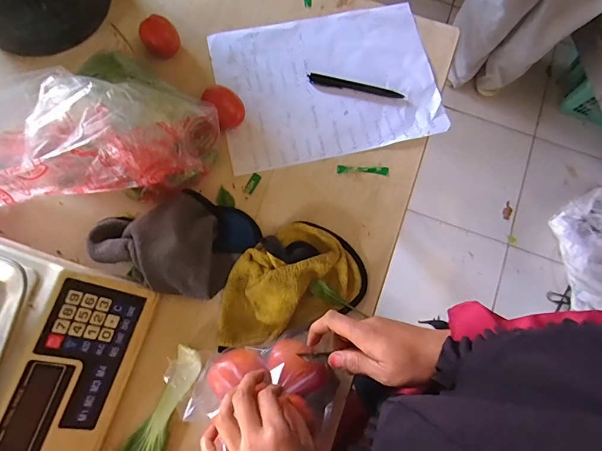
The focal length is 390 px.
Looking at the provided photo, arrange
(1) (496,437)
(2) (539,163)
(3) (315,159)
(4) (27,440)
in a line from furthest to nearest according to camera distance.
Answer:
(2) (539,163) > (3) (315,159) > (4) (27,440) > (1) (496,437)

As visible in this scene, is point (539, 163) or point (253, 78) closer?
point (253, 78)

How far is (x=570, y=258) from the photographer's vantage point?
1.19m

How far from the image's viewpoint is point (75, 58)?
0.54m

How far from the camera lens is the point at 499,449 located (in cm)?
20.4

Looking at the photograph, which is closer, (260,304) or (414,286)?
(260,304)

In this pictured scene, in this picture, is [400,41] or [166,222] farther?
[400,41]

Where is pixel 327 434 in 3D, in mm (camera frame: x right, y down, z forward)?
(29, 227, 423)

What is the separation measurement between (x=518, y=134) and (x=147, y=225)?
4.513 feet

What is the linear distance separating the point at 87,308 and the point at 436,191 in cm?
130.2

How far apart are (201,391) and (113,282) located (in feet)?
0.50

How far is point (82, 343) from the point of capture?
405 mm

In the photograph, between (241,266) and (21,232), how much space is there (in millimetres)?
280

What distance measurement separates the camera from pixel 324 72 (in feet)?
1.76

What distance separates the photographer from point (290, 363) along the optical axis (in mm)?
414

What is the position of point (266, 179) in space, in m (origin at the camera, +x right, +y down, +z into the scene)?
(-0.044, -0.060, 0.508)

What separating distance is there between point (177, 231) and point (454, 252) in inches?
41.48

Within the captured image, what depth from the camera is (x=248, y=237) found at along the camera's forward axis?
1.592ft

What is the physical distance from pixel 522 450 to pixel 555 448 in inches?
0.66

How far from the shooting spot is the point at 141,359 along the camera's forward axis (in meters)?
0.45

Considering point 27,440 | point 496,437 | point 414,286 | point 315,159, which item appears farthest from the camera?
point 414,286

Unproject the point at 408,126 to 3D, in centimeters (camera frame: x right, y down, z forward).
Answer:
(14.5, -13.4, 52.9)

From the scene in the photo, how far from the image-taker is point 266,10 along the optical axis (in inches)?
22.38
